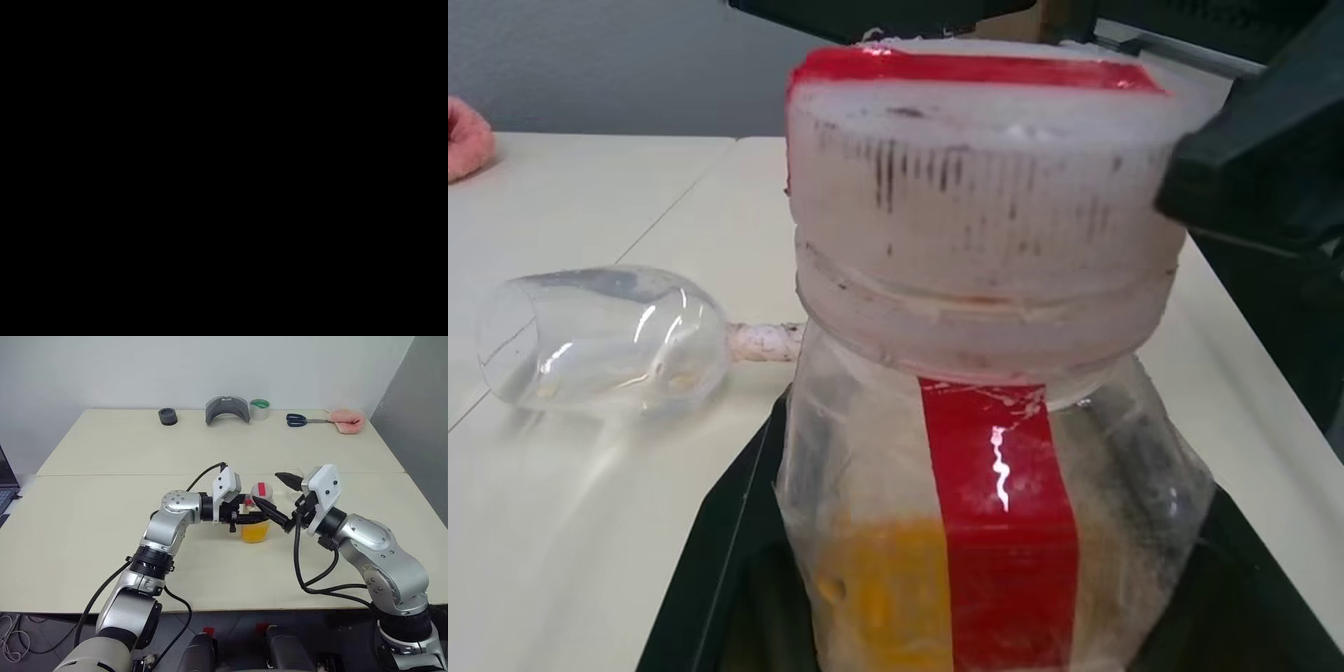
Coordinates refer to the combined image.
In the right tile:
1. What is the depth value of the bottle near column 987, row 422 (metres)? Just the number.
0.058
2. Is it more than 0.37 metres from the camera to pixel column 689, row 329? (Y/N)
N
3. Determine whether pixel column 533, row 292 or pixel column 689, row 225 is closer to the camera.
pixel column 533, row 292
